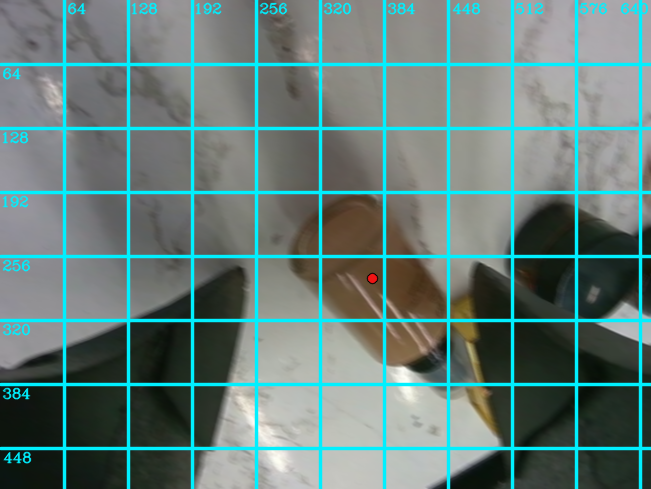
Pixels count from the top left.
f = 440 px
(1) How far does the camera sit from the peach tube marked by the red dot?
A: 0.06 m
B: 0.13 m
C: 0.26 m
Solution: B
